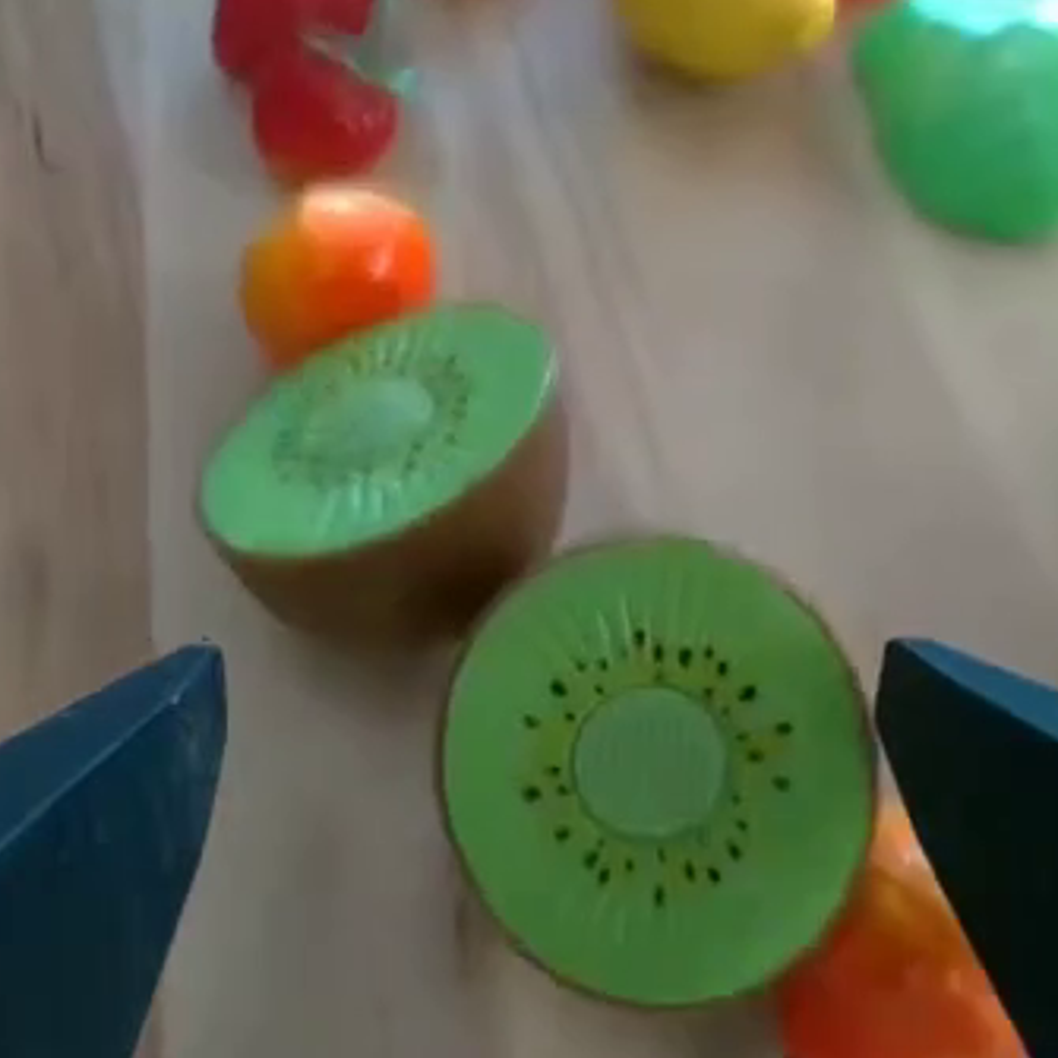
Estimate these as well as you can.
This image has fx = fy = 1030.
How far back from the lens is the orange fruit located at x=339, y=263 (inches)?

6.2 inches

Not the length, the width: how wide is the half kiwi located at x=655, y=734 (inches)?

1.8 inches

